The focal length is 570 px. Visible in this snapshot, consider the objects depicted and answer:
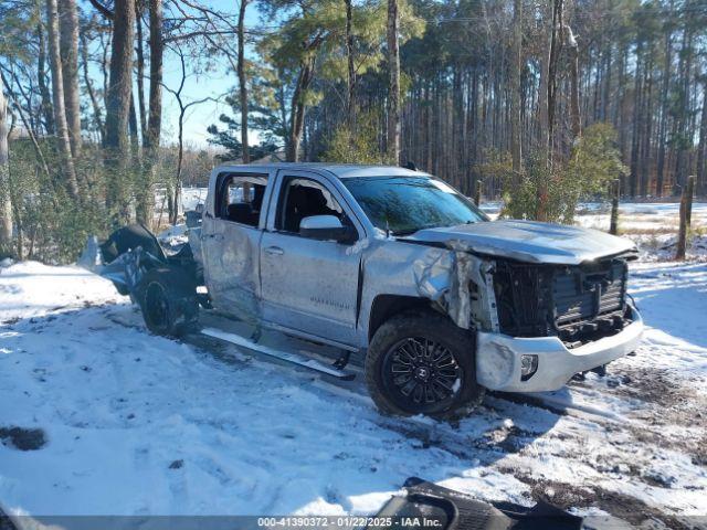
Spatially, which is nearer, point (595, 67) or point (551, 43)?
point (551, 43)

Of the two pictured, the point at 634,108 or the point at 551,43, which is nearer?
the point at 551,43

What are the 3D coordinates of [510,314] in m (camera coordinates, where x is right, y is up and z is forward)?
(1.12, -0.35, 4.03)

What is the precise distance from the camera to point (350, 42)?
15344mm

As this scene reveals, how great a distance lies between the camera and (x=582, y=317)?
4348 millimetres

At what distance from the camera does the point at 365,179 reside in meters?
5.20

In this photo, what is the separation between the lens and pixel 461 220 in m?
5.17

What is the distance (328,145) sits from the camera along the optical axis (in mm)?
15297

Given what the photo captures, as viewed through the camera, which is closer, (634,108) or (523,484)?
(523,484)

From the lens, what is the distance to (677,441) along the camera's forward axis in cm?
416

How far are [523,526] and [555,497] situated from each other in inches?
18.2

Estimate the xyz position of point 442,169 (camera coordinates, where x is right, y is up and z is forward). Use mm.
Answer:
(7219, 7757, 45906)

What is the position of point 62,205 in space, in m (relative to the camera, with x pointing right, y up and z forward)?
(-5.53, 1.12, 10.74)

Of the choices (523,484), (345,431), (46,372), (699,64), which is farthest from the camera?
(699,64)

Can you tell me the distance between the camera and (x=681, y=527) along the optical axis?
3.12 m

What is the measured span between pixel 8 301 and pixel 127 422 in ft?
17.2

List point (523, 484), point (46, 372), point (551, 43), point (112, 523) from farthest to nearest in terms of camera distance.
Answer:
1. point (551, 43)
2. point (46, 372)
3. point (523, 484)
4. point (112, 523)

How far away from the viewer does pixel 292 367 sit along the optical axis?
18.3ft

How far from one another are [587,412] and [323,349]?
265 centimetres

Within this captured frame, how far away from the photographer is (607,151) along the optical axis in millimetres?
15195

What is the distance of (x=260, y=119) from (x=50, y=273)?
28618 mm

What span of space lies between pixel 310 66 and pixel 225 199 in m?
17.1

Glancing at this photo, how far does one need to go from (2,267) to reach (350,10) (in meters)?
10.6
